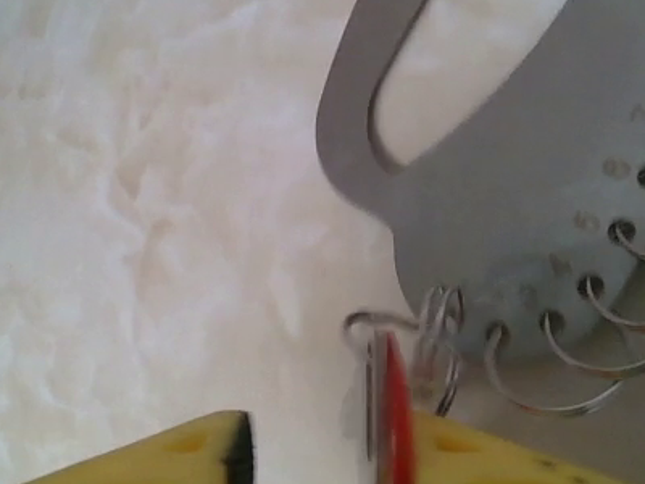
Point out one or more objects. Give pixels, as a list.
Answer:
- key (392, 447)

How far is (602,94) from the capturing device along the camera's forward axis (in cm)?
10.9

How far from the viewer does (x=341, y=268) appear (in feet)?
0.45

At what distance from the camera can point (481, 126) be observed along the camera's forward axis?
12.3 cm

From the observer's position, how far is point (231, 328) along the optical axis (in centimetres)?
14.9

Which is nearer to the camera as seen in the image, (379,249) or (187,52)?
(379,249)

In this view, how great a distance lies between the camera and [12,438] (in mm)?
185

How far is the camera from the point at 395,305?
0.13 meters

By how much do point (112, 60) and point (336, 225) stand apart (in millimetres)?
108

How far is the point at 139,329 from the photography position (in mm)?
166

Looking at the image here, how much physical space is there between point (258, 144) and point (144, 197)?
4.1 cm

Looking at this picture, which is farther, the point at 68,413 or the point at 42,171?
the point at 42,171

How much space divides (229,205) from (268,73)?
0.116 ft

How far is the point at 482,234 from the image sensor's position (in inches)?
4.57

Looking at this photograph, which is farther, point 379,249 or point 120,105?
point 120,105

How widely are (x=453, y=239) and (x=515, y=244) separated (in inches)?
0.48

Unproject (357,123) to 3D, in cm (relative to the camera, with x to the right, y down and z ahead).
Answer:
(0.8, -2.7, 14.2)

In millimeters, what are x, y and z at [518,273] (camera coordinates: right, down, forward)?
(34, 5, 110)
